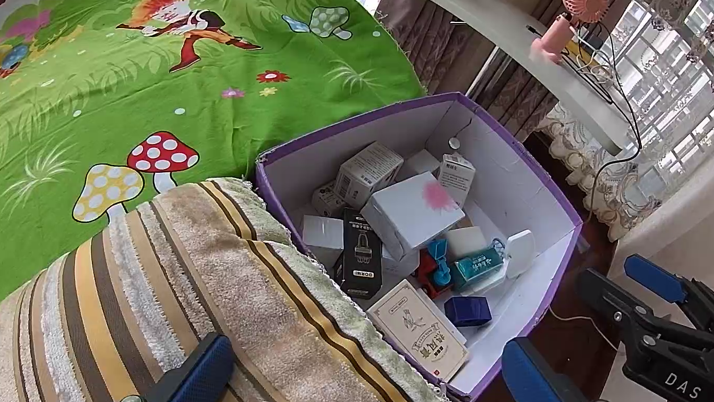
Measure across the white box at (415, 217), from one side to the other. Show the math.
Actual size: about 6.6 cm
Edge pixels: (392, 184), (430, 239)
Apparent size = sqrt((430 - 392)^2 + (239 - 184)^2) = 67 px
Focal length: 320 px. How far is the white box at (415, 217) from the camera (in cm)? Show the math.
Distance = focal length * actual size / apparent size = 320 * 6.6 / 67 = 31.5 cm
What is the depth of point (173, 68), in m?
0.266
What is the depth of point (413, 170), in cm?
39.0
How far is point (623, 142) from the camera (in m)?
0.360
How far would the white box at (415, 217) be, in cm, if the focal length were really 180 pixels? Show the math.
Distance = focal length * actual size / apparent size = 180 * 6.6 / 67 = 17.7 cm
